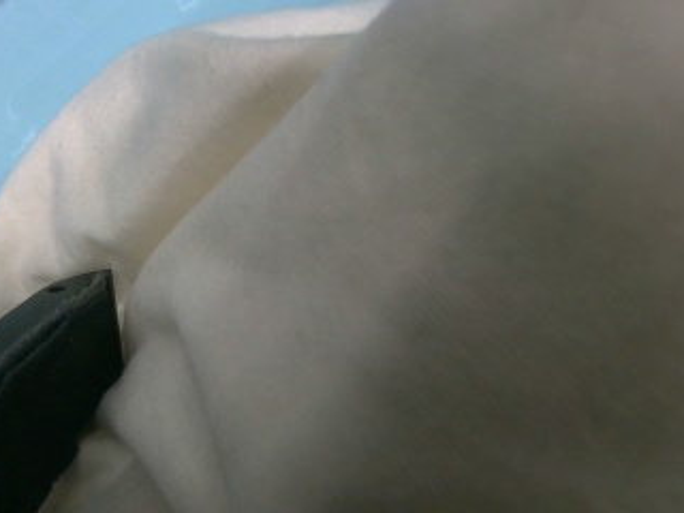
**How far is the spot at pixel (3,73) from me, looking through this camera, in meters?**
0.126 meters

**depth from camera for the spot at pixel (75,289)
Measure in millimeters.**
76 millimeters

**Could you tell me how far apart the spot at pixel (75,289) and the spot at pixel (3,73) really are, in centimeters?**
9.3 centimeters

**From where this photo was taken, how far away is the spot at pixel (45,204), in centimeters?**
9.3 centimeters

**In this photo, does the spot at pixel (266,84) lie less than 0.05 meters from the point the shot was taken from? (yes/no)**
No

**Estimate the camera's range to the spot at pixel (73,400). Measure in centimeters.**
7.0 centimeters

